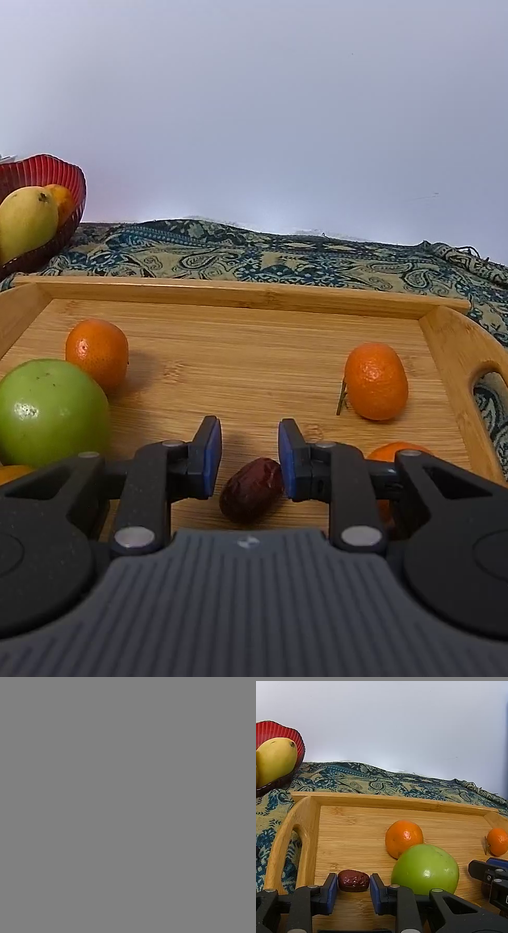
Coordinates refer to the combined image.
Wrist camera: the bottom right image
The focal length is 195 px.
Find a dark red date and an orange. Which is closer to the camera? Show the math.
Dark red date: pixel (353, 884), depth ≈ 15.3 cm
Orange: pixel (404, 838), depth ≈ 19.0 cm
Compare the depths: 15.3 < 19.0
Answer: dark red date
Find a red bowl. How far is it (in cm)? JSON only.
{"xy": [257, 732], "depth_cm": 38.1}
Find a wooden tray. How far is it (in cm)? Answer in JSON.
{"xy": [309, 812], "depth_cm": 24.1}
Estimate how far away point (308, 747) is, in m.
0.53
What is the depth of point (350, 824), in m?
0.25
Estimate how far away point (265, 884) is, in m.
0.13
